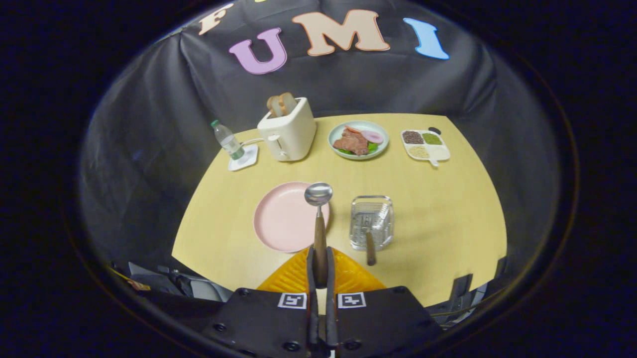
The distance between the lens and the spot at pixel 374,180 is 43.1 centimeters.
The distance between the lens and the spot at pixel 295,198 is 43.9 centimeters.
The distance between the lens and the spot at pixel 245,123 is 81.3 centimeters.
The distance between the lens and the spot at pixel 301,116 is 46.7 centimeters.
